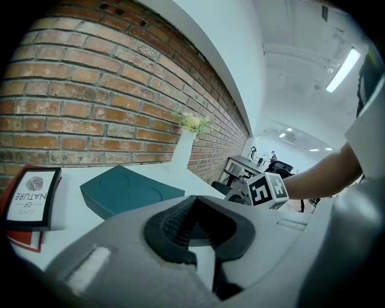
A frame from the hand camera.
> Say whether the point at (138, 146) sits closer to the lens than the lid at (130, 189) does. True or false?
False
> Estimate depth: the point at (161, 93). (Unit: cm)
~36.9 cm
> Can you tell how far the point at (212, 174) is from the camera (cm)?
~130.5 cm
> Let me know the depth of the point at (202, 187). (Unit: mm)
~439 mm
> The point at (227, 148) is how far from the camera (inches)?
~52.8 in
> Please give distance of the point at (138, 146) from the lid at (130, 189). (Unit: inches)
~10.0 in
